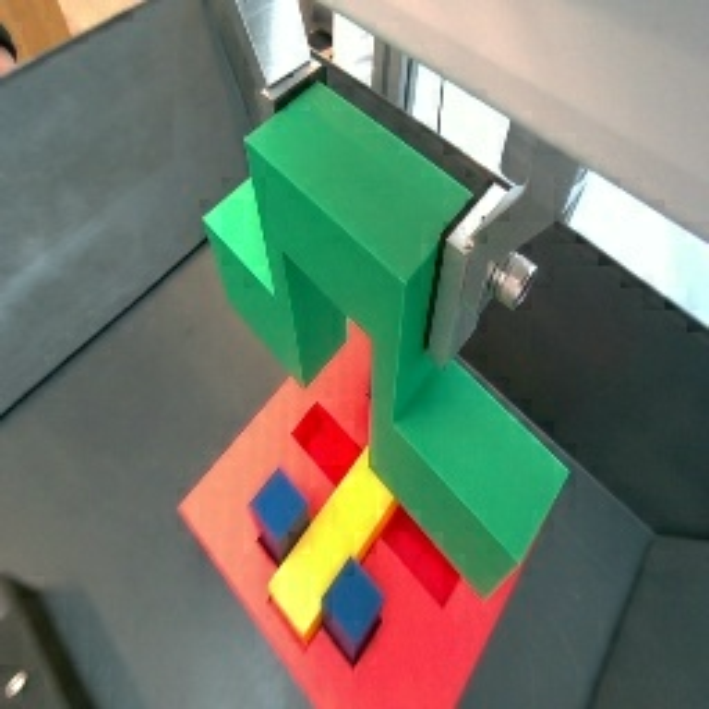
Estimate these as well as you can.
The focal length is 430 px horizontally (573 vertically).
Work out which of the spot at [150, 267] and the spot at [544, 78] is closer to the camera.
the spot at [544, 78]
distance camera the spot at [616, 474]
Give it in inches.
about 16.1 in
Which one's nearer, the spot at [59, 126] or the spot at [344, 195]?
the spot at [344, 195]
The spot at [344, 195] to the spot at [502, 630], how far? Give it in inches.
about 13.9 in
